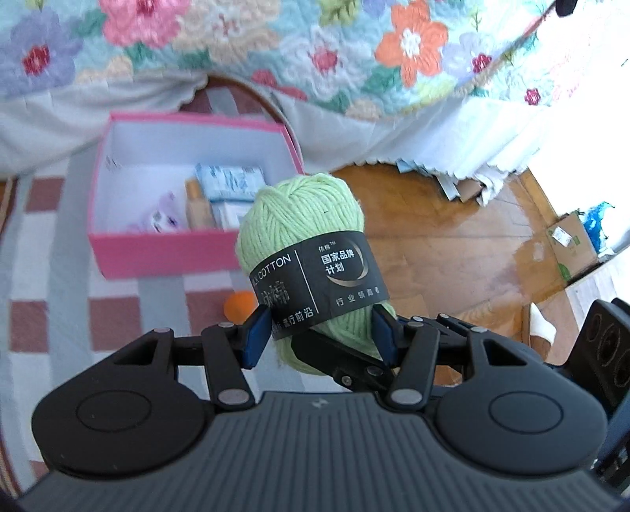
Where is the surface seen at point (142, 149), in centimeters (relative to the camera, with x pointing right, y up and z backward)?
(-27.7, 15.0, -38.7)

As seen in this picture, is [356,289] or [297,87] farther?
[297,87]

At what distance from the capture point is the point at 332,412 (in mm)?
56

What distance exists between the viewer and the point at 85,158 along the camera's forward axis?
36.4cm

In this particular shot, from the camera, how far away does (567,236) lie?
1.371 m

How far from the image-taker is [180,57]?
35.8 cm

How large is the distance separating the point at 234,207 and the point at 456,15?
0.539 metres

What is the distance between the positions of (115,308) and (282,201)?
0.976 ft

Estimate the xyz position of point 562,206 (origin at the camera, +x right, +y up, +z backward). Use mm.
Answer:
(1712, 268, -1532)

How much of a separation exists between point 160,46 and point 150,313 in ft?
1.289

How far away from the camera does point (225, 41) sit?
34.3 centimetres

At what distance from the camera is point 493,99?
1.746ft

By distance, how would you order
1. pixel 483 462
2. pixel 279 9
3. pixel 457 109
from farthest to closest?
pixel 457 109, pixel 279 9, pixel 483 462

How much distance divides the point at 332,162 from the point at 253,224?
1.558 ft

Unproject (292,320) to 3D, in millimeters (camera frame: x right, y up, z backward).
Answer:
(-12, -36, -137)

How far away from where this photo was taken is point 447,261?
710 mm

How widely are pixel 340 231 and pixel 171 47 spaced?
0.420 meters

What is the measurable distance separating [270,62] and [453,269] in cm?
63.0

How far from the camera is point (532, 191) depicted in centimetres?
174.5

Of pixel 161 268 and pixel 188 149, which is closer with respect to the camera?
pixel 161 268

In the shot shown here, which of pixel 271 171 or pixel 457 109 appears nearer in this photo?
pixel 271 171

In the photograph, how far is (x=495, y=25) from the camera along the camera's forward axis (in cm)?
38.0

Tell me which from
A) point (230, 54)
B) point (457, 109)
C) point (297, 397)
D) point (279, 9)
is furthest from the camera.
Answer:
point (457, 109)
